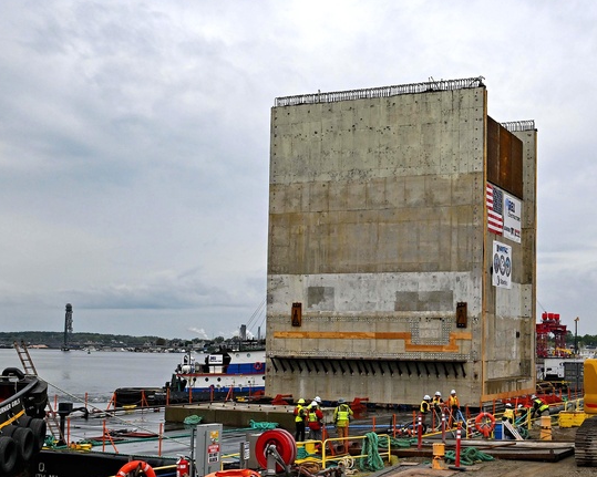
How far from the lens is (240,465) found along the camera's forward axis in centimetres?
1324

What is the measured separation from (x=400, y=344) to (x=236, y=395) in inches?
497

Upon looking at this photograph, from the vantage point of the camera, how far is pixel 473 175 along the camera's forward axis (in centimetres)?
4105

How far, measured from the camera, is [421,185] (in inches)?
1660

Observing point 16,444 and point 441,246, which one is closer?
point 16,444

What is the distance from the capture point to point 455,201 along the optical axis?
4127 cm

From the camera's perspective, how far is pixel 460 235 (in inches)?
1613

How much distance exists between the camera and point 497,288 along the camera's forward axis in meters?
42.7

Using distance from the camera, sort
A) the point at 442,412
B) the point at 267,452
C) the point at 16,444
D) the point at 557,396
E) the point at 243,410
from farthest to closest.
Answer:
the point at 557,396 → the point at 243,410 → the point at 442,412 → the point at 16,444 → the point at 267,452

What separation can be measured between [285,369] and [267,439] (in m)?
34.5

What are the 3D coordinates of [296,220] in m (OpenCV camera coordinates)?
(-0.08, -0.92, 45.20)

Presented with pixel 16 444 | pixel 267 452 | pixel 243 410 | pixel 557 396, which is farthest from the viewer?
pixel 557 396

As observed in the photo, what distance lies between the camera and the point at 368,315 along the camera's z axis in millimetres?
42591

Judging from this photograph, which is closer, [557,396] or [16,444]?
[16,444]

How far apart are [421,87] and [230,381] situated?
2511cm

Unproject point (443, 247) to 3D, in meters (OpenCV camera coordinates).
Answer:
(7.10, 0.43, 41.34)

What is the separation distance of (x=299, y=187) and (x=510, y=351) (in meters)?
14.1

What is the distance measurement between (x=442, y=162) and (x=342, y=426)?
1885 cm

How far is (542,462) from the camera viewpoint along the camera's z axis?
813 inches

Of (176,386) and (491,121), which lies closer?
(491,121)

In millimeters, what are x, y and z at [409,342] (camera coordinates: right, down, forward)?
(5449, 5114, 41535)

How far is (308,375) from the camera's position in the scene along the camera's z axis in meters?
44.3

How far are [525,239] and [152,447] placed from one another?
2631 cm
